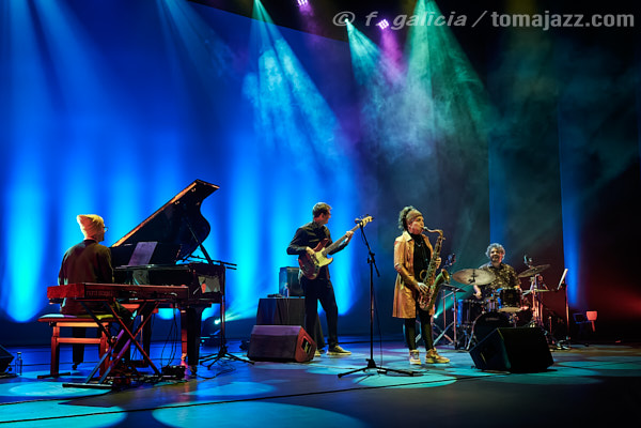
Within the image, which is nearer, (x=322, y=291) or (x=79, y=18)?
(x=322, y=291)

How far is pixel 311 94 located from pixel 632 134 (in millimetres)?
5619

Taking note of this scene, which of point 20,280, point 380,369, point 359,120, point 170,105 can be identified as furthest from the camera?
point 359,120

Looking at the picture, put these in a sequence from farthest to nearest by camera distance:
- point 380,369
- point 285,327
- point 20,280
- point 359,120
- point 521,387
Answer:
point 359,120 > point 20,280 > point 285,327 > point 380,369 > point 521,387

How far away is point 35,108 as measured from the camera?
8.32m

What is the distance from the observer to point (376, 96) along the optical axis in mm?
11617

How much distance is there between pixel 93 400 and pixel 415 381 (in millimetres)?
2245

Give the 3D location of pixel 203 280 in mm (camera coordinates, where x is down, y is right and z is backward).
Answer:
(627, -1098, -5457)

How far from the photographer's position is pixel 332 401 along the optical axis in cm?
351

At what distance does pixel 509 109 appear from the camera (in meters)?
10.9

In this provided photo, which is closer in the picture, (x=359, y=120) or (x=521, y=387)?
(x=521, y=387)

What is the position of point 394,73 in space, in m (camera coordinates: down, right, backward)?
(-2.86, 1.51, -11.82)

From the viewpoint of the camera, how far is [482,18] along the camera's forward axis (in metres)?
11.8

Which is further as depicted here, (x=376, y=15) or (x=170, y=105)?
(x=376, y=15)

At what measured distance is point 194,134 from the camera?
962 centimetres

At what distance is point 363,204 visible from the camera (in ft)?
37.0

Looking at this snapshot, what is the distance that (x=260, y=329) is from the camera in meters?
6.31

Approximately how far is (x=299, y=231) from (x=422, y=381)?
8.78 feet

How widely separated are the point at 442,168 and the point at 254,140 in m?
3.98

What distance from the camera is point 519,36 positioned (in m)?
10.9

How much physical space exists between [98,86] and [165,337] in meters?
3.96

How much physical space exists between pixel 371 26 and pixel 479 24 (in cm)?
228

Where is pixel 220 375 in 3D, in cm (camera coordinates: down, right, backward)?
(136, -84, -490)
